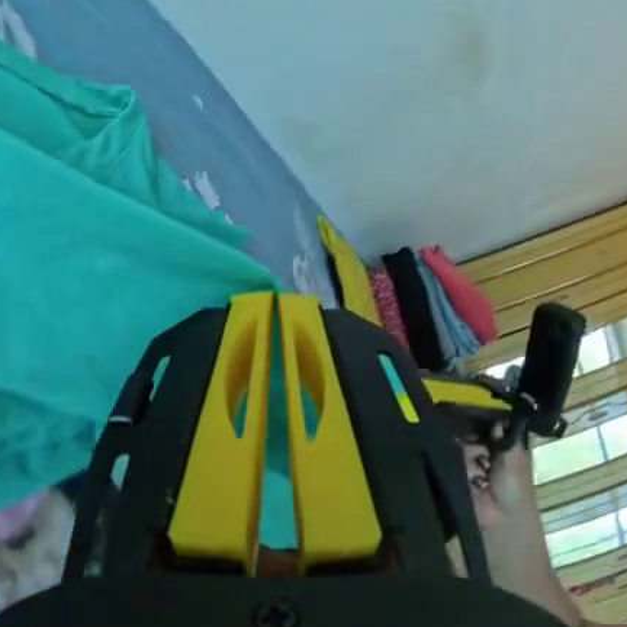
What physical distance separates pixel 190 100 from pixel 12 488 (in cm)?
59.7

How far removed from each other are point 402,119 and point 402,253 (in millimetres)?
546

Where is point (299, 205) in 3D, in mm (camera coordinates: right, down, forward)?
(-34, -279, 1033)

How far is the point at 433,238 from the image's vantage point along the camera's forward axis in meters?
1.694

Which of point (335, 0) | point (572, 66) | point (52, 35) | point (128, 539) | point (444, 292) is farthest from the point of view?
point (444, 292)

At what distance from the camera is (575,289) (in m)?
1.737

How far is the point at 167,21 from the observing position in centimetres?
57.5

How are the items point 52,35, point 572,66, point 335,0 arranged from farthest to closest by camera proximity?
point 572,66 > point 335,0 > point 52,35

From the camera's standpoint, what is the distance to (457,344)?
1.379 metres

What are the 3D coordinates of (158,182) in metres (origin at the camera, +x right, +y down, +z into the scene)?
(-0.162, -0.139, 0.398)

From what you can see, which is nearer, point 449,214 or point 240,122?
point 240,122

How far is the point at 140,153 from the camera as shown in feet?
1.180

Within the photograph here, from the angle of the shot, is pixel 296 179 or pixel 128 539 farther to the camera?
pixel 296 179

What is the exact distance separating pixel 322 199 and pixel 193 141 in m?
0.735

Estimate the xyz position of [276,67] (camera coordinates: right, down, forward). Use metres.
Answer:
(-0.069, -0.512, 0.760)

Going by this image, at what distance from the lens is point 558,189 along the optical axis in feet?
5.014

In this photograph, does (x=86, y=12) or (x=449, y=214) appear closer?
(x=86, y=12)

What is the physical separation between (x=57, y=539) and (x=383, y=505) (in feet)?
0.747

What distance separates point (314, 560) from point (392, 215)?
1.466 metres

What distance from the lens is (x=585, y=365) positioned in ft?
5.554

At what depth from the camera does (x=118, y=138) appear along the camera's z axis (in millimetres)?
336

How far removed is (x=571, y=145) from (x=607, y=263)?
0.747 m

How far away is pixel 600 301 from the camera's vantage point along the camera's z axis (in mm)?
1676
